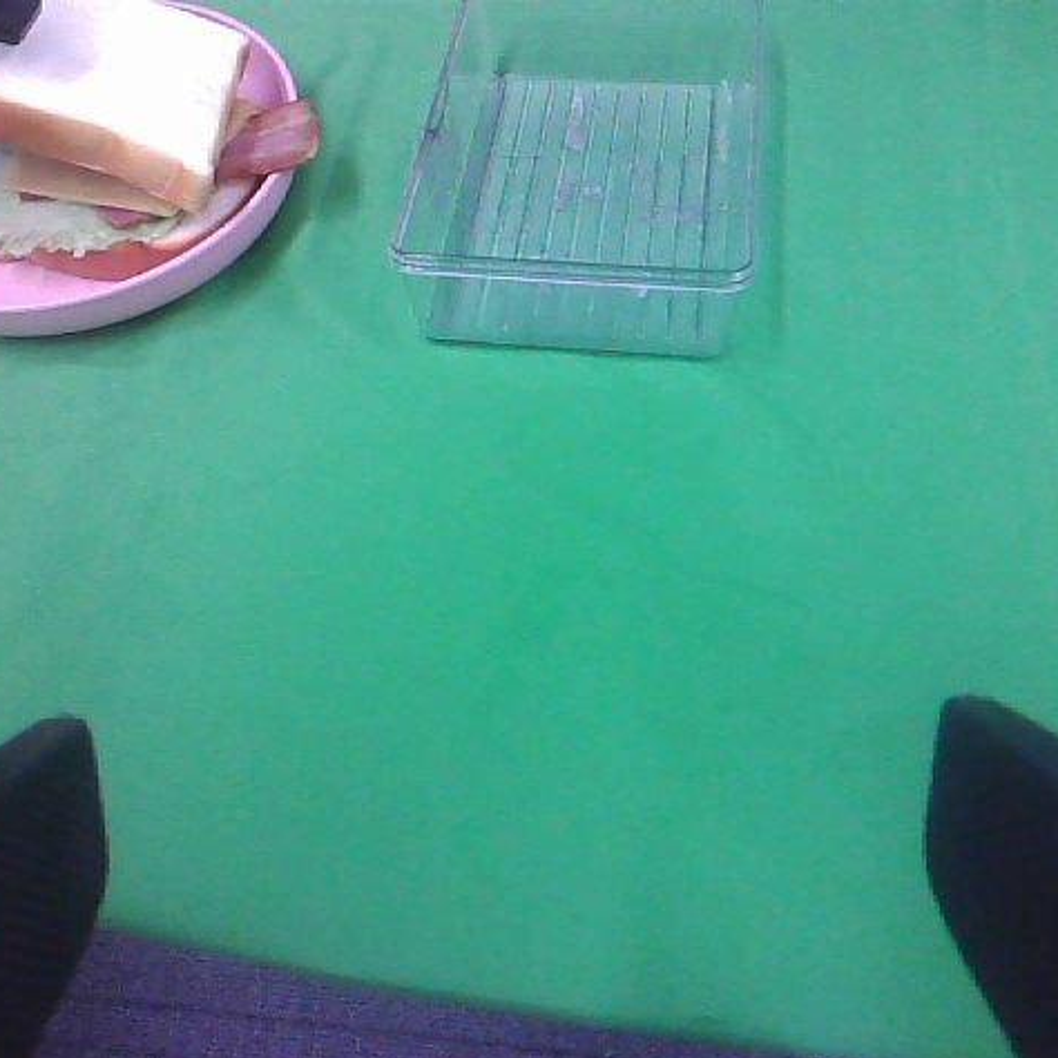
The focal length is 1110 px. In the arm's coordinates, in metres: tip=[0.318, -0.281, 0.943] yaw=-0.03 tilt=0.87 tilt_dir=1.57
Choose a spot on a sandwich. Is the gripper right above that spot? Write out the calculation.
Sandwich: pixel (119, 146)
Where the gripper would land: (509, 984)
Error right in the image ≈ -0.146 m
Error up in the image ≈ 0.292 m
Image right, in the arm's axes = (cos(yaw), sin(yaw)) = (cos(-0.03), sin(-0.03)) = (1.000, -0.030)
Image up, in the arm's axes = (-sin(yaw), cos(yaw)) = (0.030, 1.000)
Move = error right × image right + error up × image up = -0.146 × (1.000, -0.030) + 0.292 × (0.030, 1.000) = (-0.137, 0.296) m
New position = tip + move = (0.318, -0.281) + (-0.137, 0.296) = (0.181, 0.015) m
Length of the move = √((-0.137)² + 0.296²) = 0.326 m
Lined up (within 0.02 m)? 0.326 ≥ 0.02, so no
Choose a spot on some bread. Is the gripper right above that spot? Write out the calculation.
Bread: pixel (119, 88)
Where the gripper would land: (509, 984)
Error right in the image ≈ -0.143 m
Error up in the image ≈ 0.308 m
Image right, in the arm's axes = (cos(yaw), sin(yaw)) = (cos(-0.03), sin(-0.03)) = (1.000, -0.030)
Image up, in the arm's axes = (-sin(yaw), cos(yaw)) = (0.030, 1.000)
Move = error right × image right + error up × image up = -0.143 × (1.000, -0.030) + 0.308 × (0.030, 1.000) = (-0.134, 0.312) m
New position = tip + move = (0.318, -0.281) + (-0.134, 0.312) = (0.184, 0.031) m
Length of the move = √((-0.134)² + 0.312²) = 0.340 m
Lined up (within 0.02 m)? 0.340 ≥ 0.02, so no
